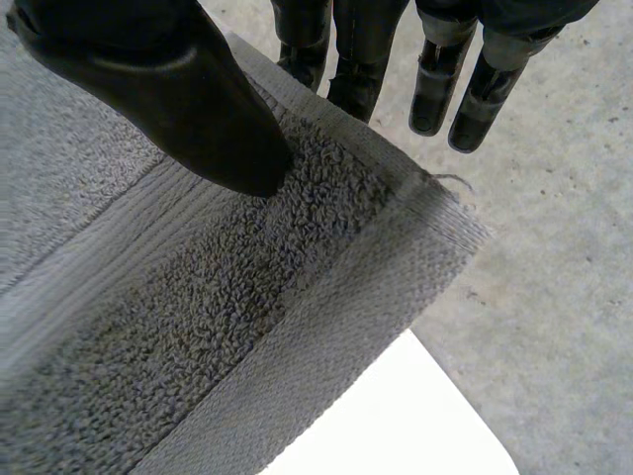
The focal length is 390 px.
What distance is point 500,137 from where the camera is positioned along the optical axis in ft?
1.67

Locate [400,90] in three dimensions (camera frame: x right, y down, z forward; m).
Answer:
(0.125, -0.206, 0.558)

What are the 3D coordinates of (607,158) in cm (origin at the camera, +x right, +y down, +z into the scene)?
(35.1, -9.0, 45.9)

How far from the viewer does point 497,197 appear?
518 millimetres

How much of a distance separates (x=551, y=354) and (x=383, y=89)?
1.420 ft

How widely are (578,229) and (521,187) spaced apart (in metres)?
0.08

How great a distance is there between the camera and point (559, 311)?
50.3 cm

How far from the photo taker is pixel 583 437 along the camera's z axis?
51.1 cm

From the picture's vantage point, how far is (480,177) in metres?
0.53

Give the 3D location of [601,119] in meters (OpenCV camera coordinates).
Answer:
(0.342, -0.136, 0.457)

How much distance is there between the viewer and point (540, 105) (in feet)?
1.58

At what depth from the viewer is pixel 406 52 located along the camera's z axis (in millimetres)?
547

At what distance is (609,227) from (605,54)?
0.20 m

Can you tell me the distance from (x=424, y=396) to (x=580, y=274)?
25.1 centimetres

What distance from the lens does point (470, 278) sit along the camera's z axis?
55.0 centimetres

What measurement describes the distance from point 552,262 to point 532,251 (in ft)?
0.09

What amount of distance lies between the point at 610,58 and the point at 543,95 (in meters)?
0.07

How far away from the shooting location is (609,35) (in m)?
0.45
